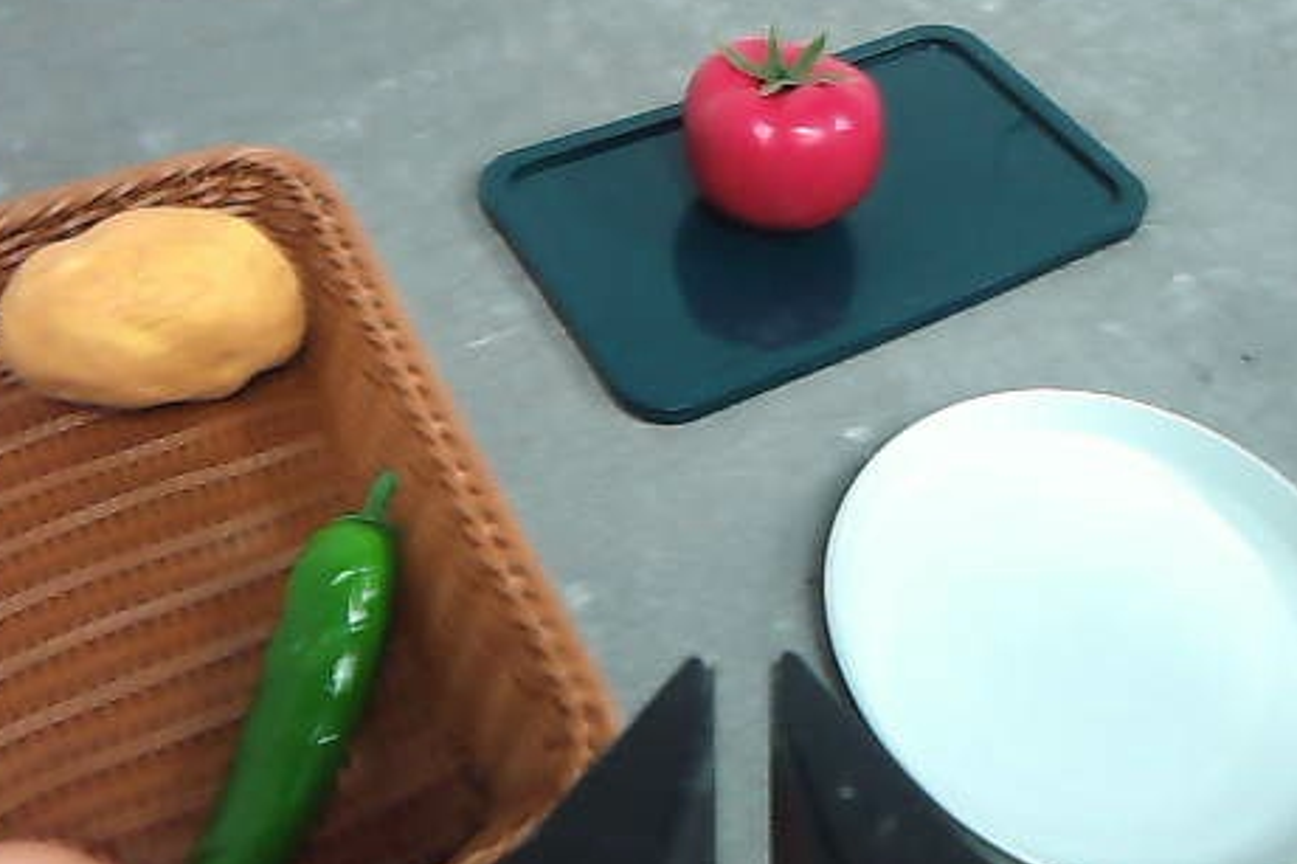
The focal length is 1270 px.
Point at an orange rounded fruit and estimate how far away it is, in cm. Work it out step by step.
Pixel: (147, 305)
Edges: (150, 206), (150, 406)
Size in pixels = 406 − 206 = 200 px
Physical size ≈ 6.6 cm
Depth = focal length × physical size / size in pixels = 1270 × 6.6 / 200 = 41.9 cm
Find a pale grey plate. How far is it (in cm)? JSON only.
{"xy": [1115, 640], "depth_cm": 43.1}
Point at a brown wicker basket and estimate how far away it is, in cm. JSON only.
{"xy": [471, 530], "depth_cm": 36.8}
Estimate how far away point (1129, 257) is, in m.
0.561
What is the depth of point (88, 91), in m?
0.579
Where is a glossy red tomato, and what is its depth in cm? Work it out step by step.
Pixel: (780, 136)
Edges: (685, 130), (884, 130)
Size in pixels = 884 − 685 = 199 px
Physical size ≈ 8.1 cm
Depth = focal length × physical size / size in pixels = 1270 × 8.1 / 199 = 51.7 cm
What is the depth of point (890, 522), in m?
0.450
